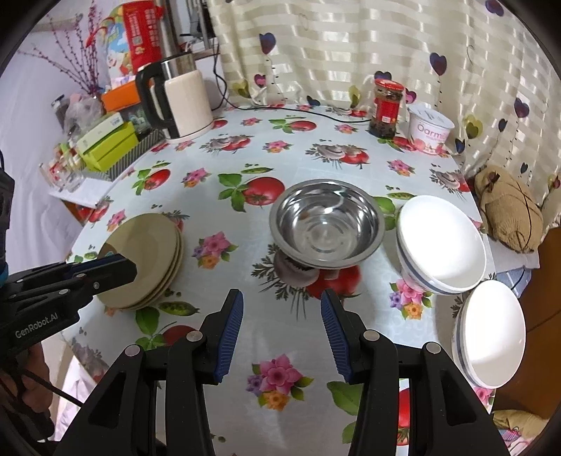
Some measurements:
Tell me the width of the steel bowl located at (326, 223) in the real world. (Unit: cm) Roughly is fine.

Approximately 13 cm.

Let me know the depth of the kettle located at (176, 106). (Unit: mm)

404 mm or so.

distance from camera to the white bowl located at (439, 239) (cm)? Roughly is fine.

Roughly 19 cm from the viewpoint.

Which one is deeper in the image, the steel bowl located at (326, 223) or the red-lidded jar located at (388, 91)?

The red-lidded jar.

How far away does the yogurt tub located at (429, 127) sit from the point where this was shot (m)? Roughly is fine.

Around 0.32 m.

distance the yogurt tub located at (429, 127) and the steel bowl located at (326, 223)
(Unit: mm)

approx 330 mm

